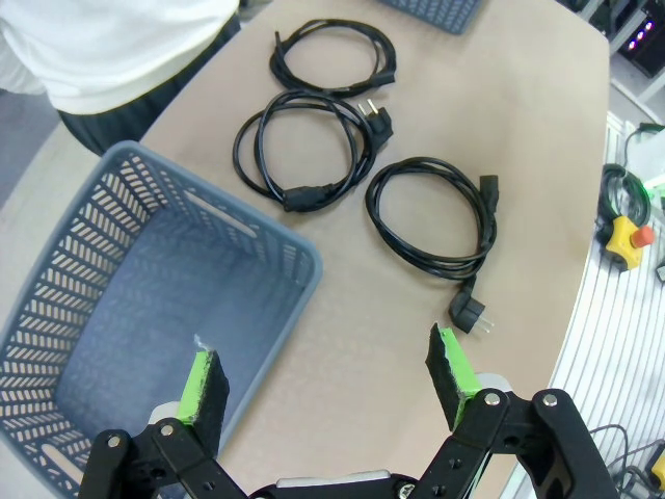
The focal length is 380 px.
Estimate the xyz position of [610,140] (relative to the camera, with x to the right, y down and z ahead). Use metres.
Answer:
(0.649, -0.270, 0.690)

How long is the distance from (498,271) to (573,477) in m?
0.391

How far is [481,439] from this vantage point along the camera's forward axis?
80mm

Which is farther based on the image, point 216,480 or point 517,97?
point 517,97

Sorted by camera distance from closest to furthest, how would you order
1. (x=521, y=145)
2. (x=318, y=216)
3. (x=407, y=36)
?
(x=318, y=216), (x=521, y=145), (x=407, y=36)

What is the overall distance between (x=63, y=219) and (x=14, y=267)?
1.357 metres

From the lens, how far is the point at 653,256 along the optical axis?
62.2 centimetres

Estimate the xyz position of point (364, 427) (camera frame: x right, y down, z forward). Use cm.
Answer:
(3.1, 18.1, 36.8)

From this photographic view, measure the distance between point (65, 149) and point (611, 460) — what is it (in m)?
2.015

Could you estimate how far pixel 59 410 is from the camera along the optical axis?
33.0 centimetres

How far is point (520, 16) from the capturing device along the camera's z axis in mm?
570

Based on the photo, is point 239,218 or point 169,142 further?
point 169,142

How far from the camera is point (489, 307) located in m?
0.413

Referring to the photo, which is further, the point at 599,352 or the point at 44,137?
the point at 44,137

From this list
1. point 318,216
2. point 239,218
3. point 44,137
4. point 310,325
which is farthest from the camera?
point 44,137

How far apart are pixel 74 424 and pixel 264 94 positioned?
0.477m

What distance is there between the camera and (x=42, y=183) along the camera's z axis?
1218mm

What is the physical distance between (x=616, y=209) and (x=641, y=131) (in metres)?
0.302

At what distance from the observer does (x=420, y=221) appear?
433 mm

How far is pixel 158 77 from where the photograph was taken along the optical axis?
449 millimetres

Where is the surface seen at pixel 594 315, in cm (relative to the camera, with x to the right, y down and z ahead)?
(47.9, 11.0, 57.3)

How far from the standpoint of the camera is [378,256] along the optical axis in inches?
16.45

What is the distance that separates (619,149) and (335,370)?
824mm
